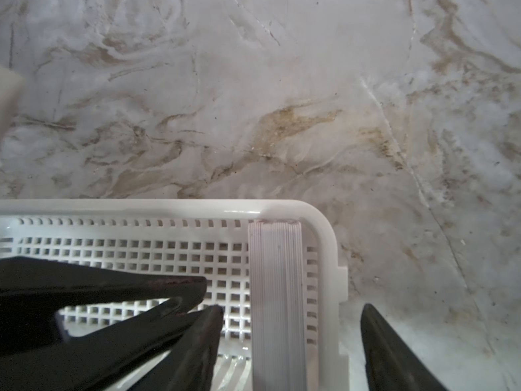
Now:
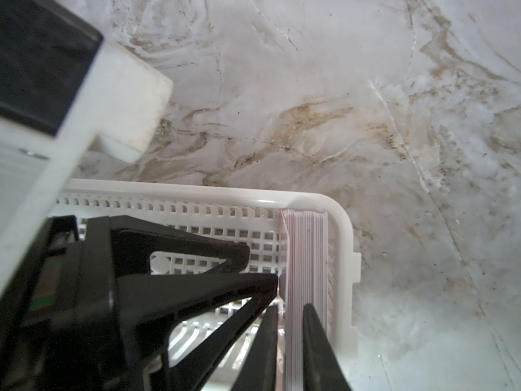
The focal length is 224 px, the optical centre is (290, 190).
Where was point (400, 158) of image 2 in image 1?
[395, 168]
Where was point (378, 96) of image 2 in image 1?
[370, 95]
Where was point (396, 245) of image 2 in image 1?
[390, 268]
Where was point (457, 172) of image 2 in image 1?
[463, 184]
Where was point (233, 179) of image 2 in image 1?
[209, 191]
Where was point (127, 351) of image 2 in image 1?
moved
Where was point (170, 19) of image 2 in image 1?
[143, 16]
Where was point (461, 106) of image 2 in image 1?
[469, 106]
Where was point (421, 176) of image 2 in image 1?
[420, 188]
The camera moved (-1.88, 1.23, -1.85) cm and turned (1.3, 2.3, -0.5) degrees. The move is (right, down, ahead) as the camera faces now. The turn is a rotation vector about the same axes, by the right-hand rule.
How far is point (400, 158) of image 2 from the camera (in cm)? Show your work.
In image 1: (395, 168)
Lens distortion: small
Without the rotation = (395, 168) rotated by (-1.3, -2.3, 0.5) degrees = (384, 174)
Parallax in x = 384 − 400 = -16 px
Pixels from centre = 384 − 290 = 94 px
Depth = (focal length × move right − pixels from centre × move ahead) / parallax = (224 × (-1.88) − 94 × (-1.85)) / (-16) = (-421.12 − (-173.9)) / (-16) = -247.22 / (-16) = 15.5 cm
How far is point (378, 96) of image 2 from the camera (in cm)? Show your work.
In image 1: (370, 95)
Lens distortion: small, but non-square pixels can throw off triangulation
Depth by eye ≈ 16.8 cm
